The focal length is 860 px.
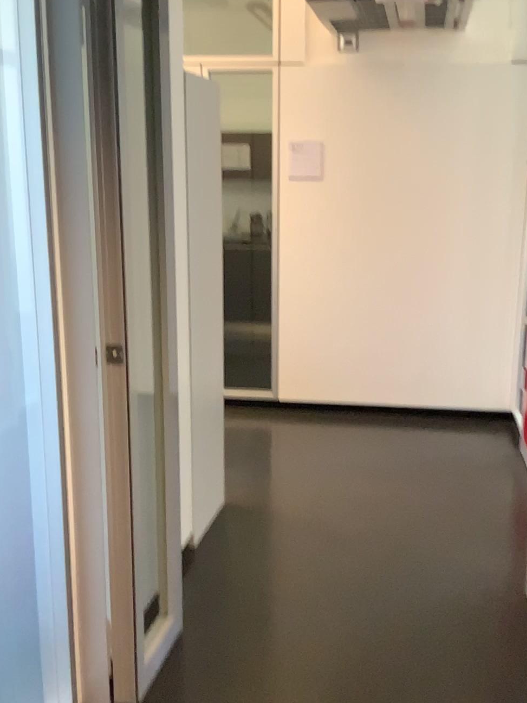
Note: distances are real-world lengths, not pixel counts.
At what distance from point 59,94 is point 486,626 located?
216 centimetres

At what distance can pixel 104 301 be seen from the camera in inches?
89.8

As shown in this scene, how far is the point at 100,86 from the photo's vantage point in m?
2.21

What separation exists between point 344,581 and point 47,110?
2.02 meters

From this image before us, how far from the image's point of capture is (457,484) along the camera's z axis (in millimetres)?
4238

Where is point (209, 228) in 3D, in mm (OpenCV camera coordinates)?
(-221, -508, 3593)

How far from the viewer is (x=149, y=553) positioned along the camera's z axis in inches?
101

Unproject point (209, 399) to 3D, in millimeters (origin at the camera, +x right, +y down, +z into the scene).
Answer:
(-228, 205, 3701)

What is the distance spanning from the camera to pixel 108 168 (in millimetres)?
2258

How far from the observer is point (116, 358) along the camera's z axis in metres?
2.34

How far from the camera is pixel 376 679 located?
262cm

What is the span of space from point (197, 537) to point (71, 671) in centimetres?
119

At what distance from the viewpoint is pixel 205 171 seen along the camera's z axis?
3489 mm

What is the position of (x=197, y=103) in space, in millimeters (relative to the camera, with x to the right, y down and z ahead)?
(-253, -961, 3362)

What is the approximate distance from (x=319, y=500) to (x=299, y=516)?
21 cm

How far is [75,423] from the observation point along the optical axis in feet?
7.56

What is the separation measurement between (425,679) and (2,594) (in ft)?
4.38
